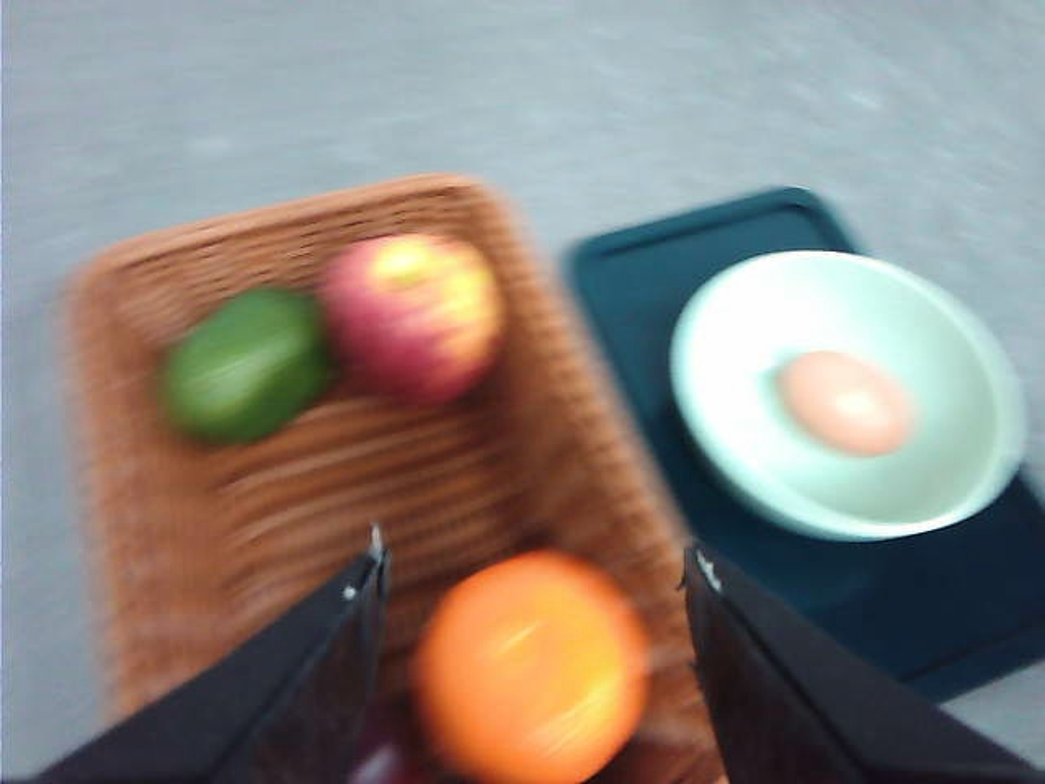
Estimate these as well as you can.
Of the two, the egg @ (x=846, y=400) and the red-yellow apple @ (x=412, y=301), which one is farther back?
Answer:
I think the egg.
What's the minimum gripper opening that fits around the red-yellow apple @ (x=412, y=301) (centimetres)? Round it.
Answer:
Something like 8 centimetres.
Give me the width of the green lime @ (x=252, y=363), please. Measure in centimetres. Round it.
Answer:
7 centimetres or so.
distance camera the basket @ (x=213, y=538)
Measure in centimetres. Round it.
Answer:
The basket @ (x=213, y=538) sits about 31 centimetres away.
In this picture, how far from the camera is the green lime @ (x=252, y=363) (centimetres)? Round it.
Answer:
I'd estimate 31 centimetres.
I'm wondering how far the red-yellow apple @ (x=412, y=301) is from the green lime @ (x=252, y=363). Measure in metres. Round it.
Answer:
About 0.07 metres.
